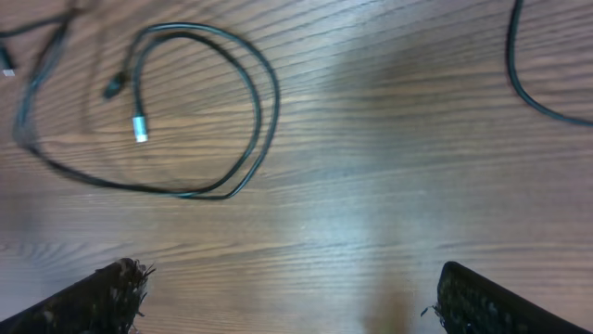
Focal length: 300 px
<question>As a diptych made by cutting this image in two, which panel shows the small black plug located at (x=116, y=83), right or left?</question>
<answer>left</answer>
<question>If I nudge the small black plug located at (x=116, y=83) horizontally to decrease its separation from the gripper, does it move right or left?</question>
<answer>right</answer>
